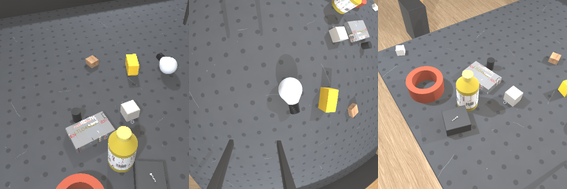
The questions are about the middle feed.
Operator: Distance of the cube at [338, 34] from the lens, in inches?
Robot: The camera is 10.0 in from the cube at [338, 34].
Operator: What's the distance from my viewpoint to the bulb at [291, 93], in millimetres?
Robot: 232 mm or so.
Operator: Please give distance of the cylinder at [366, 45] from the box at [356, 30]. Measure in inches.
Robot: Looks like 2.6 in.
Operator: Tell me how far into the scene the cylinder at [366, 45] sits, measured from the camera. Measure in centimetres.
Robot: Depth: 29.9 cm.
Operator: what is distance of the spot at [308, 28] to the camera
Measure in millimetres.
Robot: The camera is 270 mm from the spot at [308, 28].
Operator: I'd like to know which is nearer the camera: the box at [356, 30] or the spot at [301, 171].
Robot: the box at [356, 30]
